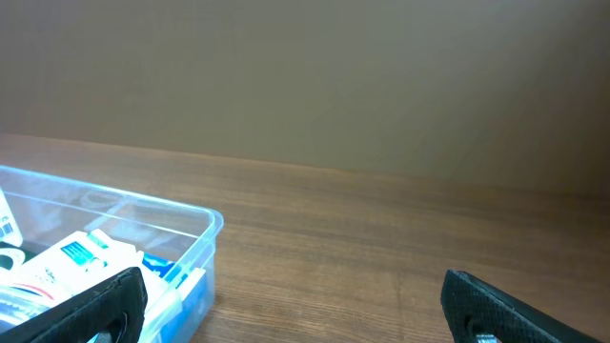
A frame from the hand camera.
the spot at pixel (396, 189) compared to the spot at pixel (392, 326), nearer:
The spot at pixel (392, 326).
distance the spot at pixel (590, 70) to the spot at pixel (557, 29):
0.09 m.
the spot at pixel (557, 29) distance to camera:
0.49 m.
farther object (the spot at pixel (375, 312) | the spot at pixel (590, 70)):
The spot at pixel (590, 70).
